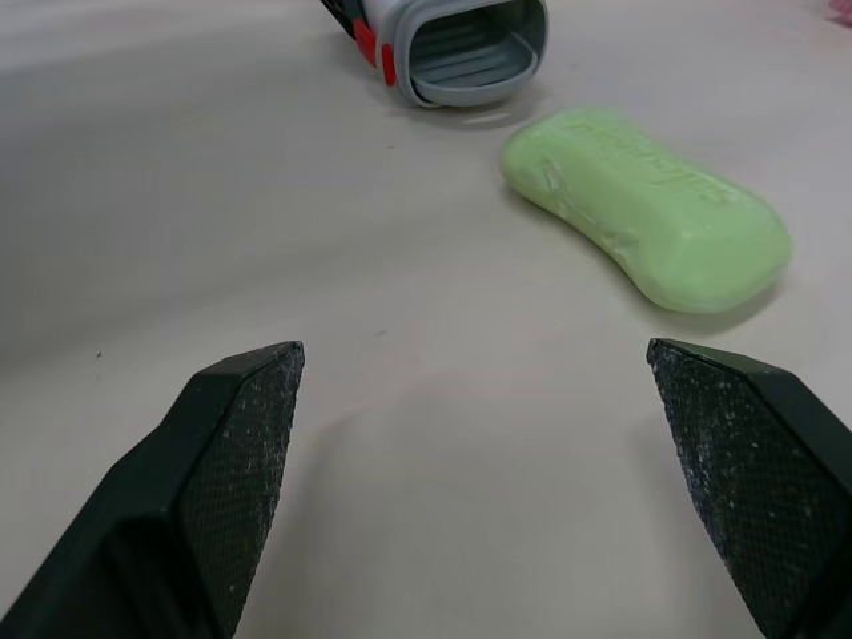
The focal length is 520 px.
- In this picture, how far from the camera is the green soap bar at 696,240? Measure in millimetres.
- Roughly 131mm
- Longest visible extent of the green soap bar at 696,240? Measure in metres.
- Roughly 0.086m
